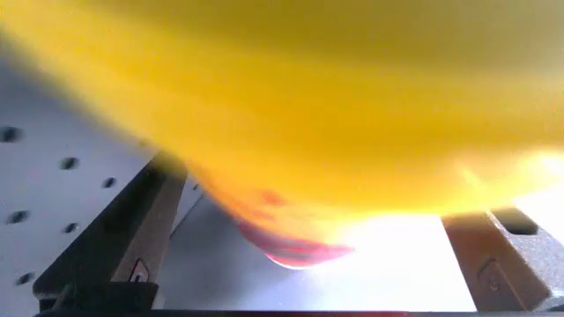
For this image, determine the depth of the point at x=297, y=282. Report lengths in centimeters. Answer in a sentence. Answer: Measured from the camera, the point at x=297, y=282 is 19.5 cm away.
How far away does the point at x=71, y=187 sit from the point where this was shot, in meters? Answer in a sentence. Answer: The range from the camera to the point at x=71, y=187 is 0.115 m.
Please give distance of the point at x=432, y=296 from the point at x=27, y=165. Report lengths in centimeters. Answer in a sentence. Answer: The distance of the point at x=432, y=296 from the point at x=27, y=165 is about 22.5 cm.
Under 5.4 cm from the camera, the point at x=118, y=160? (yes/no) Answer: No
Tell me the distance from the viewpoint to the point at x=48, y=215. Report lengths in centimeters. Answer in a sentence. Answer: Relative to the camera, the point at x=48, y=215 sits at a depth of 11.2 cm.
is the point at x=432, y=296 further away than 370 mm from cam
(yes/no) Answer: No
